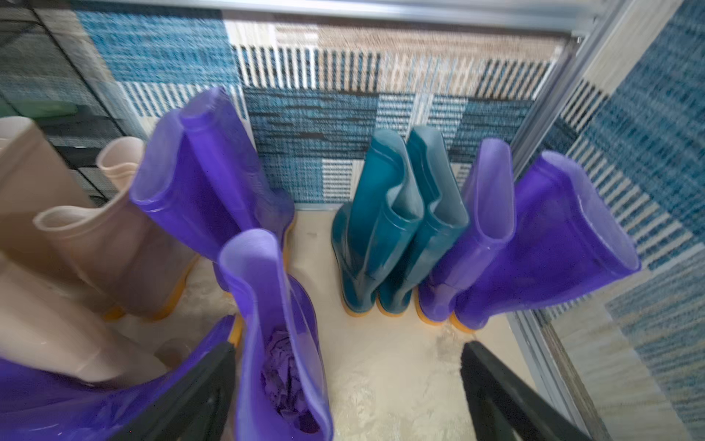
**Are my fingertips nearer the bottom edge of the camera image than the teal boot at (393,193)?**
Yes

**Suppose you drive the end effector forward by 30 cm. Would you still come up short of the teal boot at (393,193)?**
No

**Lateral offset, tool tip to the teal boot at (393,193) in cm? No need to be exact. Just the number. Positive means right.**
5

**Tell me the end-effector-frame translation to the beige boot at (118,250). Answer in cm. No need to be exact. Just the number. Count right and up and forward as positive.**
(-28, -8, 19)

